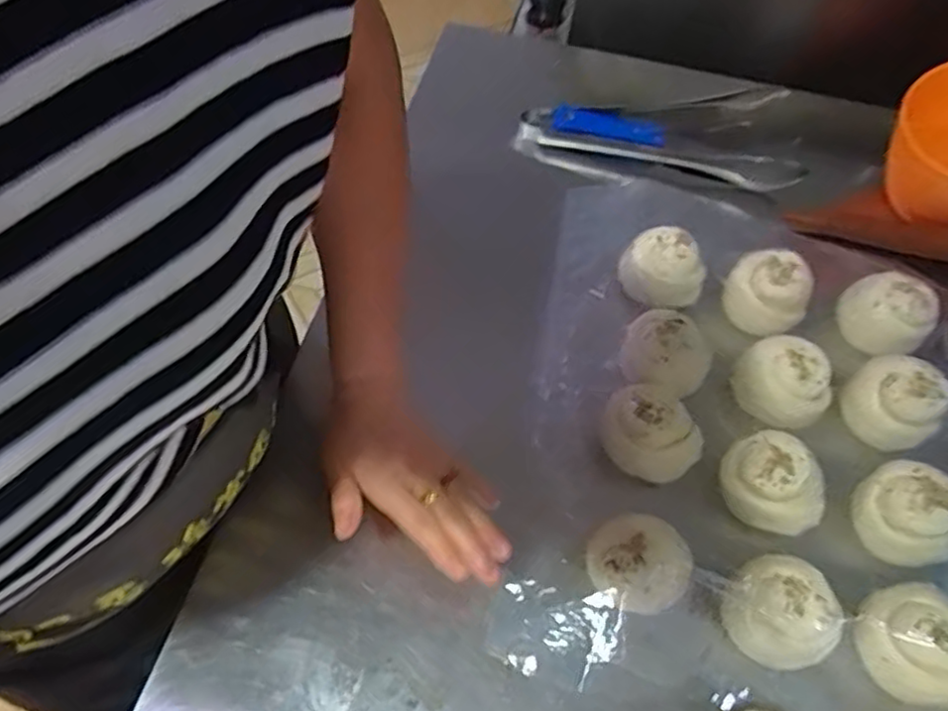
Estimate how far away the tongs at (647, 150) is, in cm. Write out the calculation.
Edges: (521, 119), (803, 176)
Physical size ≈ 29.6 cm
Size in pixels = √((803 - 521)² + (176 - 119)²) = 288 px
Focal length ≈ 670 px
Depth = focal length × physical size / size in pixels = 670 × 29.6 / 288 = 68.9 cm
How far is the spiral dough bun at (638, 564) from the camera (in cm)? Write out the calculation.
Edges: (585, 564), (694, 564)
Physical size ≈ 7.5 cm
Size in pixels = 694 - 585 = 109 px
Depth = focal length × physical size / size in pixels = 670 × 7.5 / 109 = 46.1 cm
